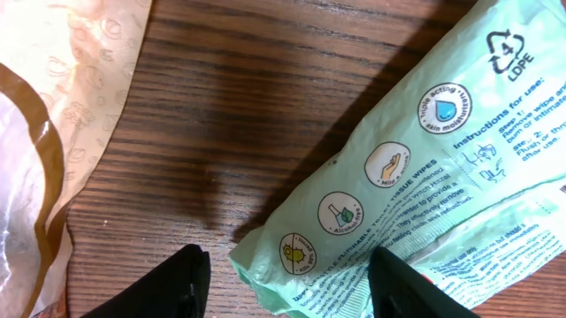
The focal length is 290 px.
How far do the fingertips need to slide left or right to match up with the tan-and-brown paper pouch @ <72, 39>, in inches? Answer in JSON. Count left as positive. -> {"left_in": 2.2}
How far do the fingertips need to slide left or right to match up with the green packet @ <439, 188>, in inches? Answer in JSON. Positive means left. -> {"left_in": -1.7}
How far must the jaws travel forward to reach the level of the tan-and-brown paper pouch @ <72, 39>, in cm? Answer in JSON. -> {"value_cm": 1.2}
